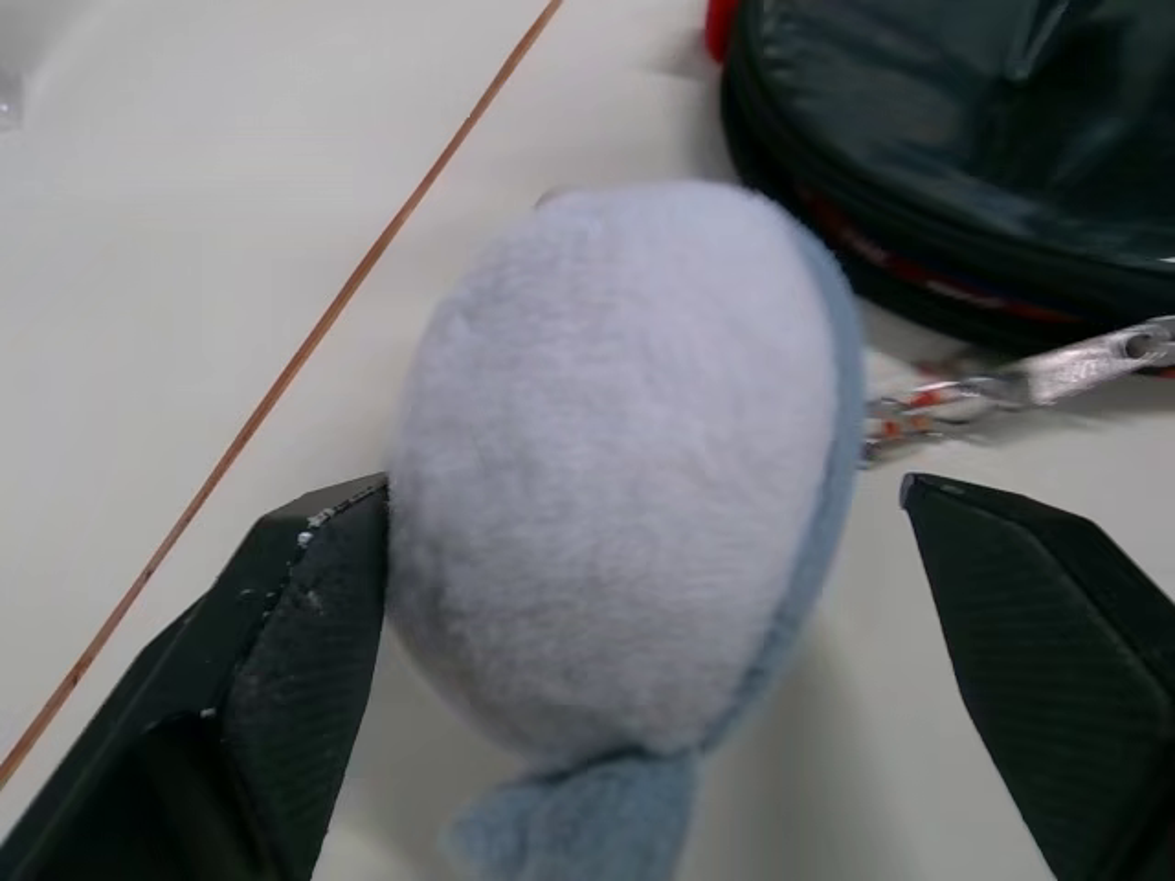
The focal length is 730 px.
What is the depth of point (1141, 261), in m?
0.120
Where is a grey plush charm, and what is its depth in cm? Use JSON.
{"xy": [614, 470], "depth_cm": 7.6}
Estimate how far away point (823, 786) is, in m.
0.100
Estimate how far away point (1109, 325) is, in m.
0.125
